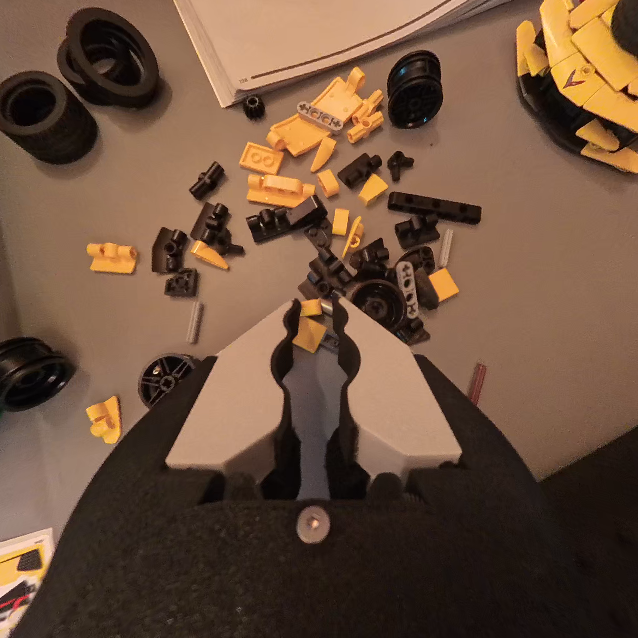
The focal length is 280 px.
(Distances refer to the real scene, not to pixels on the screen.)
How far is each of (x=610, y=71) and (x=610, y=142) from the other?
0.035 meters

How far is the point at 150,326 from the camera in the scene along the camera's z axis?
162mm

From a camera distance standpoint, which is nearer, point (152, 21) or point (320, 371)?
point (320, 371)

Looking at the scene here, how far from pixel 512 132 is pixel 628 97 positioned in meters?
0.052

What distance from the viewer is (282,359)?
0.100 m

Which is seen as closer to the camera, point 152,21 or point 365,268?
point 365,268

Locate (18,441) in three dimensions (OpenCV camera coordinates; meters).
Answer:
(-0.159, 0.065, 0.150)

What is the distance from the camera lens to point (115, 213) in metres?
0.174

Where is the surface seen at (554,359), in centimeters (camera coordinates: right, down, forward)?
(13.3, 2.3, 15.9)

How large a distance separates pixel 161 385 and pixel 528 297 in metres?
0.207

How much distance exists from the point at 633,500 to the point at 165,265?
26.3 cm

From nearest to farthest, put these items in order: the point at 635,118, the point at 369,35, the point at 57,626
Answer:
the point at 57,626, the point at 635,118, the point at 369,35

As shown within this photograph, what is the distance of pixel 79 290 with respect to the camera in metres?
0.165

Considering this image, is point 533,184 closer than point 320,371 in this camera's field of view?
No

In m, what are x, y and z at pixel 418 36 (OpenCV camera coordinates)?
(0.068, -0.192, 0.199)

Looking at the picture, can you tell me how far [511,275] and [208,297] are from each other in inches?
7.02

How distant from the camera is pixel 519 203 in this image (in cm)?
17.7

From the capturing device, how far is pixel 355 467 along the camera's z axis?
14.5cm

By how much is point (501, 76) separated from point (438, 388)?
0.229 metres

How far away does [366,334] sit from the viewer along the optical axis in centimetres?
10.5

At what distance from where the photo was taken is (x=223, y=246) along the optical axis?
162 millimetres

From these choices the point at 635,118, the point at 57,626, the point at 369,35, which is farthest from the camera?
the point at 369,35

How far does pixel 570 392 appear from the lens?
156 millimetres
